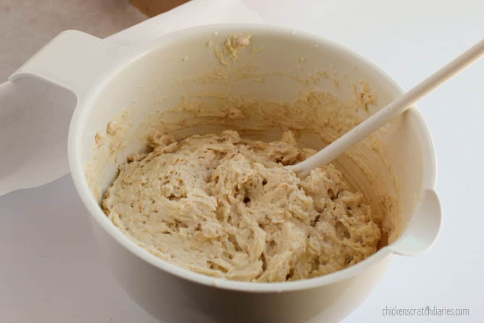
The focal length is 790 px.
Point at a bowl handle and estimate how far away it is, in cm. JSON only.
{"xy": [71, 61], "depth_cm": 48.3}
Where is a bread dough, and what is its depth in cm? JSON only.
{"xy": [240, 209], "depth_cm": 49.1}
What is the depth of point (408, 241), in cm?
40.1
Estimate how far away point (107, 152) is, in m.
0.49
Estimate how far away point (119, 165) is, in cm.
51.3
